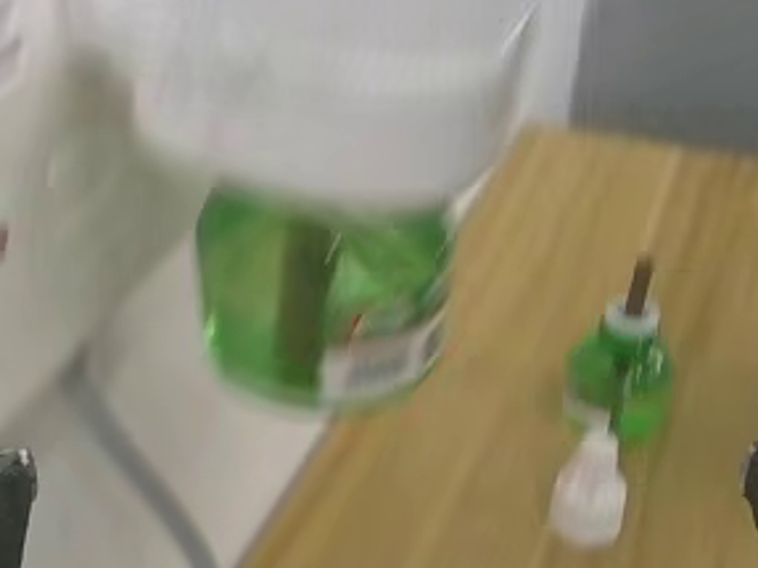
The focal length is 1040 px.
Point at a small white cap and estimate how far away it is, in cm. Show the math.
Pixel: (587, 505)
Opposite edges: (581, 544), (600, 429)
Size in the image = sqrt((600 - 581)**2 + (544 - 429)**2) = 117 px
Real size ~ 4.2 cm
Distance from the camera = focal length * real size / size in the image = 1040 * 4.2 / 117 = 37.3 cm
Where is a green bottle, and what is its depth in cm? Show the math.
Pixel: (323, 305)
Opposite edges: (200, 288), (442, 316)
Size in the image = sqrt((442 - 200)**2 + (316 - 288)**2) = 244 px
Real size ~ 4.1 cm
Distance from the camera = focal length * real size / size in the image = 1040 * 4.1 / 244 = 17.5 cm
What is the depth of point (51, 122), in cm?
16.6
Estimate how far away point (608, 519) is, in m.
0.367
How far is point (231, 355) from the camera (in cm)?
17.8
